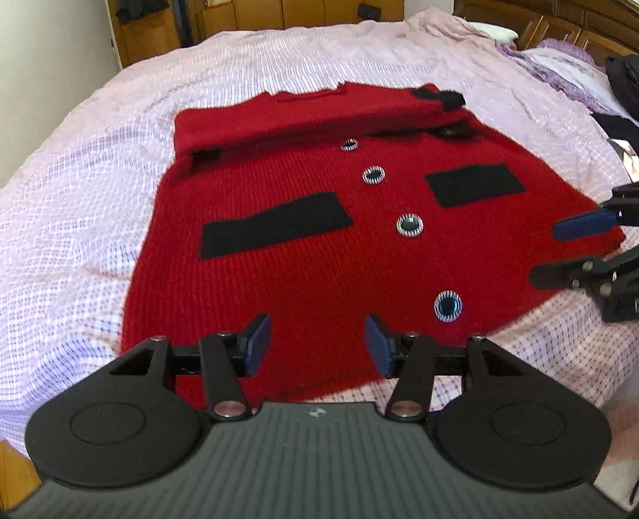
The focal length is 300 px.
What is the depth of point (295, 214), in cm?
24.1
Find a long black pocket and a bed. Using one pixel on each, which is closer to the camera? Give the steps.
Long black pocket: pixel (276, 230), depth ≈ 23.1 cm
Bed: pixel (80, 224), depth ≈ 26.0 cm
Comparison: 23.1 < 26.0
Answer: long black pocket
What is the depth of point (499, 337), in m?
0.173
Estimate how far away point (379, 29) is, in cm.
110.3
